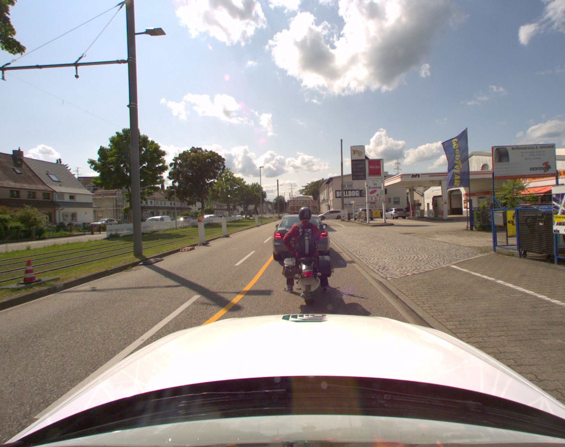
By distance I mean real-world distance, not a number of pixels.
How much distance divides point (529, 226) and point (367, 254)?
14.4 ft

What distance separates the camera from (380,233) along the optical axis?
16.2 metres

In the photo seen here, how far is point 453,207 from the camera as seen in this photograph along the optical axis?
4011 cm

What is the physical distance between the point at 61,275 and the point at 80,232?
112 feet

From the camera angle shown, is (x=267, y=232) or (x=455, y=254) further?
(x=267, y=232)

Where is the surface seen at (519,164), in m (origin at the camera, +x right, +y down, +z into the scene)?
(7.21, -1.77, 7.69)

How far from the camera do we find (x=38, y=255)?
13548 mm

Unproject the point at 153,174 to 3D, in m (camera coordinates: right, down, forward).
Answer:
(-12.57, -4.83, 27.30)

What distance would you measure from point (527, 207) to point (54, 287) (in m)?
11.8

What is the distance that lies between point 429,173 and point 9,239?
38.3 meters

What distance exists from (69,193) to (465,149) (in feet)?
159

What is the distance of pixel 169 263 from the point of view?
9.52m

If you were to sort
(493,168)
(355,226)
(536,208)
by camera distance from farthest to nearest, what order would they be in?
(355,226) > (493,168) > (536,208)

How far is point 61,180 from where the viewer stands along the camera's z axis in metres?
42.4

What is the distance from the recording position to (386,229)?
18601 mm

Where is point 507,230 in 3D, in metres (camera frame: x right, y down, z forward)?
(6.82, 0.21, 7.75)

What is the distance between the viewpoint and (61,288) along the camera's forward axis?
6.74m

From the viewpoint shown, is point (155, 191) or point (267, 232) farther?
point (155, 191)

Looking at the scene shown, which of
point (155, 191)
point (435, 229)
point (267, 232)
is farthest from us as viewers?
point (155, 191)

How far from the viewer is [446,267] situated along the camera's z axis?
6366 mm

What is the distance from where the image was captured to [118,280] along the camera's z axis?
287 inches

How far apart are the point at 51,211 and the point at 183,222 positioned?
18.5 m

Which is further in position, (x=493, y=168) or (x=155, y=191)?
(x=155, y=191)
